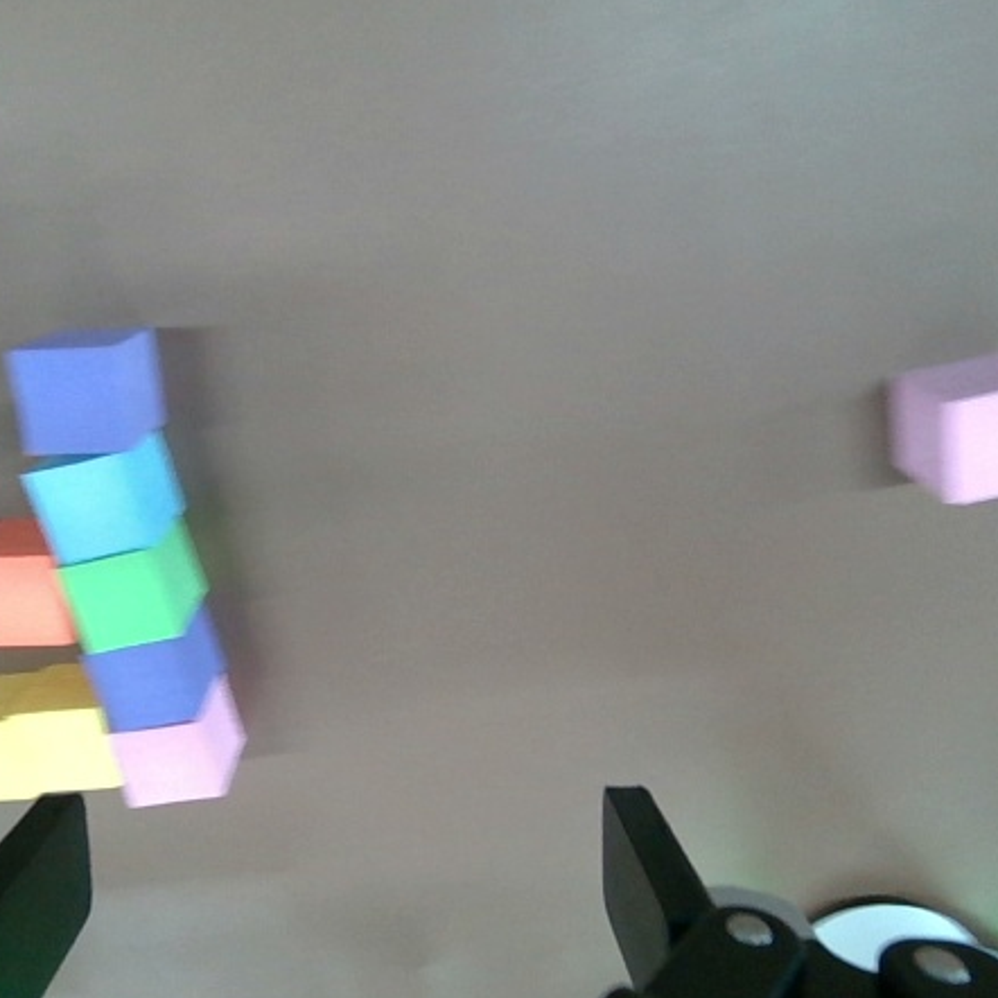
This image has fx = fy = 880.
Going to the light blue block at column 111, row 504 after the pink block at column 983, row 427, would the gripper head right or left?
left
If you packed items into a bag while scanning the picture left to right, would the pink block at column 983, row 427 go in after the light blue block at column 111, row 504?
yes
